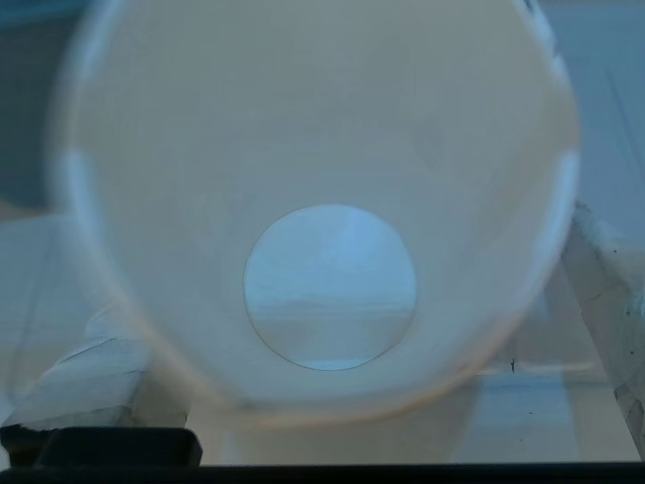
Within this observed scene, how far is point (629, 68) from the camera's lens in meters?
0.154

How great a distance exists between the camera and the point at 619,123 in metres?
0.151

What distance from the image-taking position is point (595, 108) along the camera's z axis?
0.501ft

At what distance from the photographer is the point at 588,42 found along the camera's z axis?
162mm
